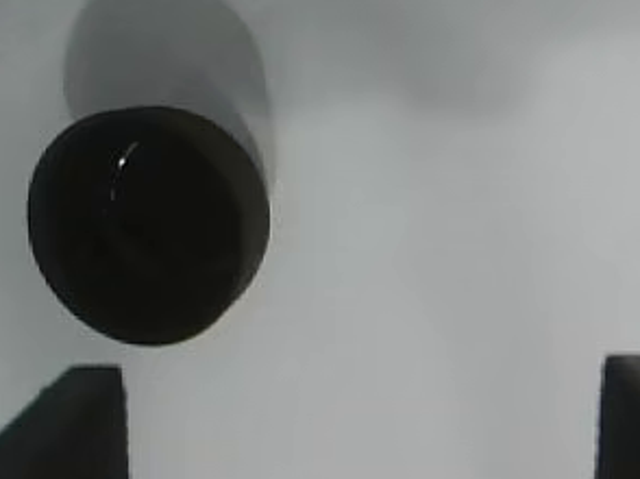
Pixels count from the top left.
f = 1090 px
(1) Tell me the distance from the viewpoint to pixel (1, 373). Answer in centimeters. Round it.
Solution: 28 centimeters
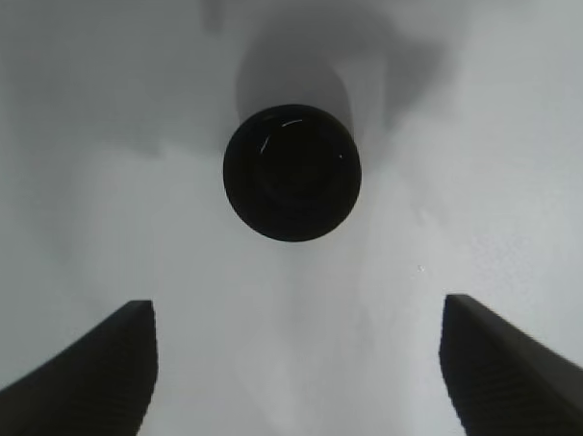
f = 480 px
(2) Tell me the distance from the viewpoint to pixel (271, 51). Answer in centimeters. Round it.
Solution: 20 centimeters
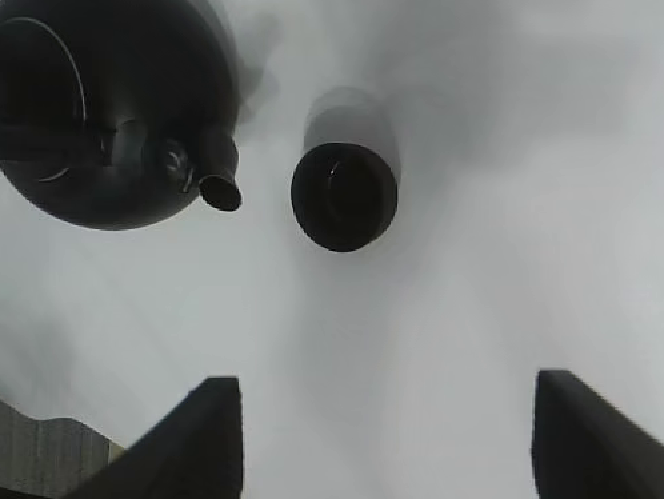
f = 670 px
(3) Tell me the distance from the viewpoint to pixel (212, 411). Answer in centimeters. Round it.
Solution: 10 centimeters
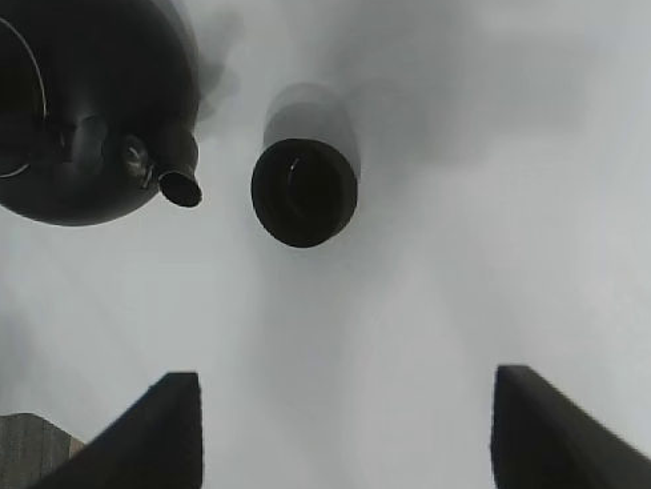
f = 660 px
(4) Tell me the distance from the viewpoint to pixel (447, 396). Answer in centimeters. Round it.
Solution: 33 centimeters
